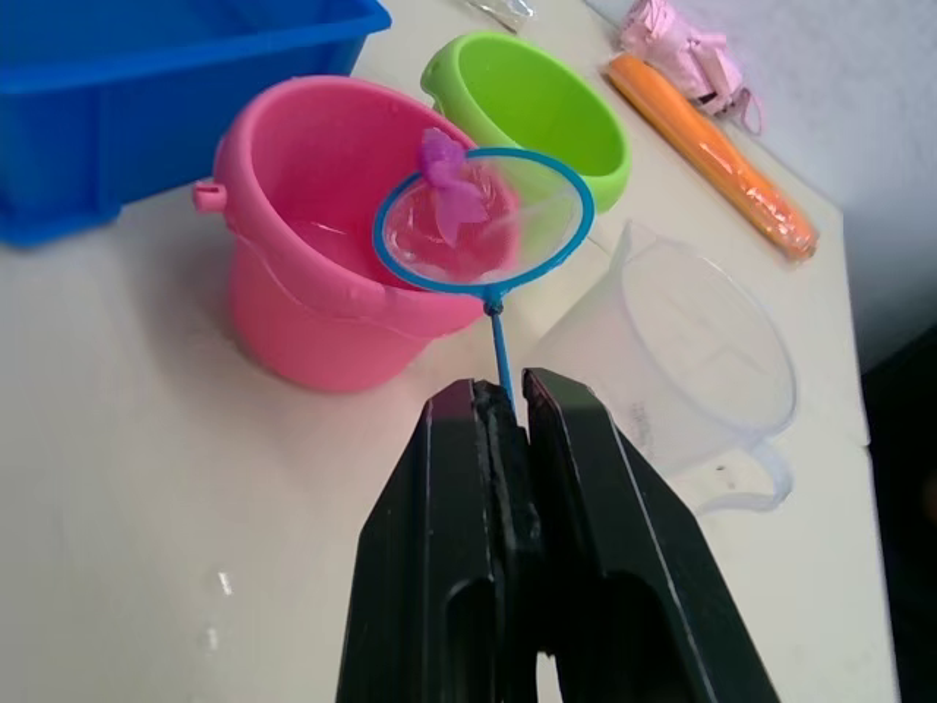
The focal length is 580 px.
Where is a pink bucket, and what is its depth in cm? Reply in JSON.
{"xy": [316, 220], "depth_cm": 27.4}
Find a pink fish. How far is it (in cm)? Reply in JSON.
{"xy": [450, 189], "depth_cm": 20.6}
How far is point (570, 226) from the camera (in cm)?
18.7
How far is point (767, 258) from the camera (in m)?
0.563
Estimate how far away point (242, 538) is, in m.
0.207
